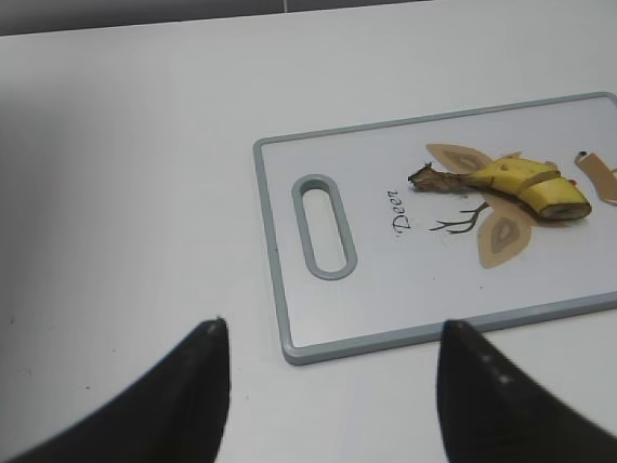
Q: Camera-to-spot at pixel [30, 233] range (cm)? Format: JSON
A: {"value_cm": 44.7}
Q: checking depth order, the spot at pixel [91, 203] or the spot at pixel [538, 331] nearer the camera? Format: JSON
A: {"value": "spot at pixel [538, 331]"}
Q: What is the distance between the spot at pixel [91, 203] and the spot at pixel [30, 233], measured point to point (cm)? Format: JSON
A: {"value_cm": 5.1}
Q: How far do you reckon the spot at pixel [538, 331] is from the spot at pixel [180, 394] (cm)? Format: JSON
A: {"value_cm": 34.3}
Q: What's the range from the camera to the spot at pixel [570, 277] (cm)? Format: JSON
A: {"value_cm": 39.5}
